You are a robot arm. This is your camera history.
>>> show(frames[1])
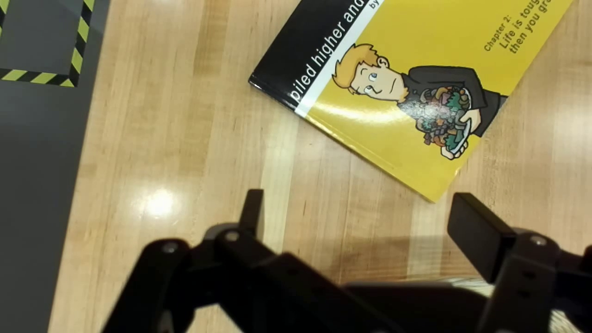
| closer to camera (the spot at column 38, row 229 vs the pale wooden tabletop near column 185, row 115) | The pale wooden tabletop near column 185, row 115 |
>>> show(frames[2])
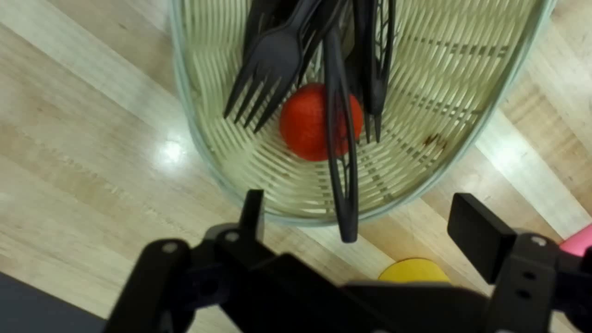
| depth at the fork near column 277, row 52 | 16 centimeters |
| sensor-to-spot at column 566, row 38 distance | 21 centimeters |
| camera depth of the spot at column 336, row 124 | 16 centimeters |
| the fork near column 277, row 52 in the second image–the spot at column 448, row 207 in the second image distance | 18 centimeters |
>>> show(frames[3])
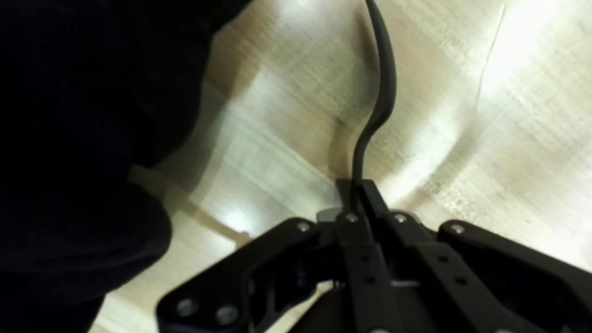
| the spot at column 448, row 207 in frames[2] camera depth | 26 centimeters |
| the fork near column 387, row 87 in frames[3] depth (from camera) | 15 centimeters |
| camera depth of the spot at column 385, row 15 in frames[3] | 15 centimeters |
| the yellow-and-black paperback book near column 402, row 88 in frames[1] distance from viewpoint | 29 centimeters |
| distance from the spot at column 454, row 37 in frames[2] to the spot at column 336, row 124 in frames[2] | 8 centimeters |
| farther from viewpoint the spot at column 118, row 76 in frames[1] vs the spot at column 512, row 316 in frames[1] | The spot at column 118, row 76 in frames[1] |
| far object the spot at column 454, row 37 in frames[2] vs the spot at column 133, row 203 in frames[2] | The spot at column 133, row 203 in frames[2] |
